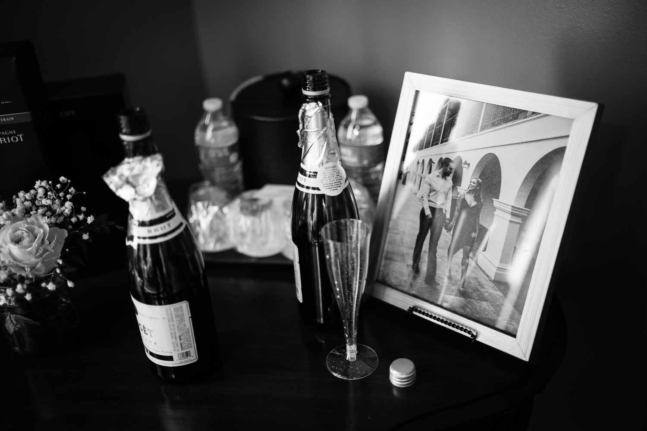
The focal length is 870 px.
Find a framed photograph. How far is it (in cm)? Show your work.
Position in the image: (477, 205)
Opposite edges: (457, 329), (494, 87)
Size in the image = sqrt((494 - 457)^2 + (329 - 87)^2) = 245 px
Physical size: about 26.1 cm
Distance from the camera = focal length * physical size / size in the image = 870 * 26.1 / 245 = 92.7 cm
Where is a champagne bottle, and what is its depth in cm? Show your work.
Position in the image: (161, 261)
Opposite edges: (127, 110), (189, 379)
Size in the image = sqrt((189 - 127)^2 + (379 - 110)^2) = 276 px
Physical size: about 28.2 cm
Distance from the camera = focal length * physical size / size in the image = 870 * 28.2 / 276 = 88.9 cm
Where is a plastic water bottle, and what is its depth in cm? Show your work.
Position in the image: (362, 145)
Opposite edges: (354, 95), (375, 200)
Size in the image = sqrt((375 - 354)^2 + (200 - 95)^2) = 107 px
Physical size: about 14.9 cm
Distance from the camera = focal length * physical size / size in the image = 870 * 14.9 / 107 = 121.1 cm
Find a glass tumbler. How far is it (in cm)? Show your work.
Position in the image: (209, 217)
Opposite edges: (202, 182), (217, 251)
Size in the image = sqrt((217 - 202)^2 + (251 - 182)^2) = 71 px
Physical size: about 9.7 cm
Distance from the camera = focal length * physical size / size in the image = 870 * 9.7 / 71 = 118.9 cm
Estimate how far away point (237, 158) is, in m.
1.29
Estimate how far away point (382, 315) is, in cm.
101.4
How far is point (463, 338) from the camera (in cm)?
96.9
